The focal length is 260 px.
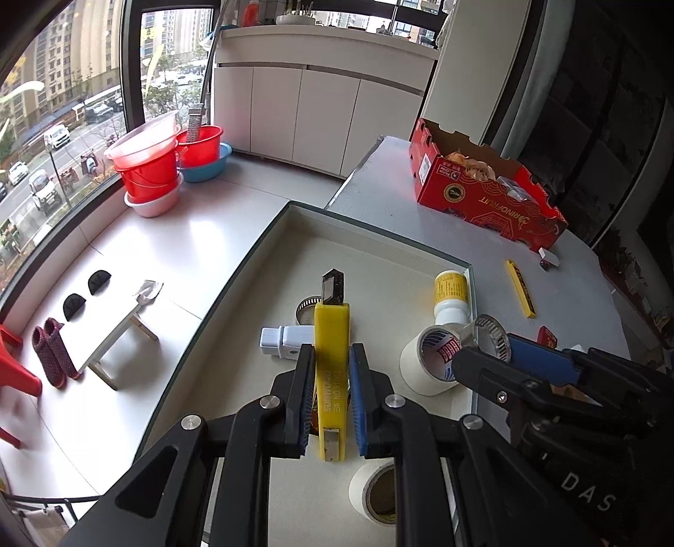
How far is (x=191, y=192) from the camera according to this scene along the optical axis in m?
1.147

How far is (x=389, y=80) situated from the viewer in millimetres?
825

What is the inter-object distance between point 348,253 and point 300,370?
18.7 centimetres

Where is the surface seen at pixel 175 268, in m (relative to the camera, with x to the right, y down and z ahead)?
(-0.593, -0.074, 0.865)

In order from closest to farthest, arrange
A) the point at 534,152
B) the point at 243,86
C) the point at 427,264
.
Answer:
the point at 427,264, the point at 534,152, the point at 243,86

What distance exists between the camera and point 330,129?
1.095m

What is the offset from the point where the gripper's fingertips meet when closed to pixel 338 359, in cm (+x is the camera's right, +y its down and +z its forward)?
(0.4, -0.1, -1.3)

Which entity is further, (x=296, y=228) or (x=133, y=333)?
(x=133, y=333)

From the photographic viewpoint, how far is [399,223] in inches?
12.92

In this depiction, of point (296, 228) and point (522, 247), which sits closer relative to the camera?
point (296, 228)

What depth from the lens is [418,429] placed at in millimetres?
64

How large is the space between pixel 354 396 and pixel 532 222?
1.433 ft

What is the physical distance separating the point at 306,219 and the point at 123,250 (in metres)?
1.074

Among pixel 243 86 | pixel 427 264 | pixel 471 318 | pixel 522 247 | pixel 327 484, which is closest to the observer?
pixel 327 484

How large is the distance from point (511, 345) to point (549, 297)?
29.9cm

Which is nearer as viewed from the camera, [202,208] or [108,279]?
[108,279]

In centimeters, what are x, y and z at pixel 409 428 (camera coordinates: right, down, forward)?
(2.3, 4.1, 6.5)

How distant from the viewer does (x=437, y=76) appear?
653 mm

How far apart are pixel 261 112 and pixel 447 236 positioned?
4.223 feet

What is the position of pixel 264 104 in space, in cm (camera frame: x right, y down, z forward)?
(-34.7, -96.0, 107.8)

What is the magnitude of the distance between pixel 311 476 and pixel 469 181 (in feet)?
1.293

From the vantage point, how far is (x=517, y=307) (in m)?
0.275

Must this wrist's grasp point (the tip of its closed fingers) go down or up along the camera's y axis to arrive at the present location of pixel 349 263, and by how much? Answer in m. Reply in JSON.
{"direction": "up", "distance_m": 0.059}

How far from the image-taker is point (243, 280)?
204 millimetres

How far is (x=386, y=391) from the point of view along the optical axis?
0.088 meters

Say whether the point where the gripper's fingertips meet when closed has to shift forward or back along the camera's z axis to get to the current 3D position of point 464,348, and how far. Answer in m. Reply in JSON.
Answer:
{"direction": "back", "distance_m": 0.020}

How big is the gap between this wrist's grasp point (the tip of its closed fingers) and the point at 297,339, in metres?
0.041
